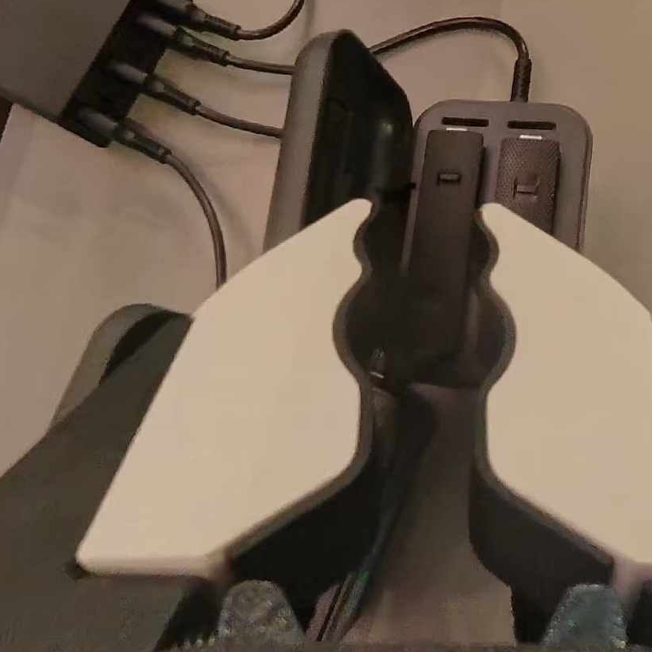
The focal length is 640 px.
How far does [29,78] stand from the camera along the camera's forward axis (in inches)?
9.47

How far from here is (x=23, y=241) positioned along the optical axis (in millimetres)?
268

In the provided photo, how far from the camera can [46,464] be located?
0.263 feet

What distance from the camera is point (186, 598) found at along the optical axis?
0.067 m

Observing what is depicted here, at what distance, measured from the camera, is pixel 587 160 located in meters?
0.150

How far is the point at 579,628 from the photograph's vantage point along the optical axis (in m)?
0.057

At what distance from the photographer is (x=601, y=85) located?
7.77 inches

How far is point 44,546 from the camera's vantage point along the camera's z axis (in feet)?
0.235

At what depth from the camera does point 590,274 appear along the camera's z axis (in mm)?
98
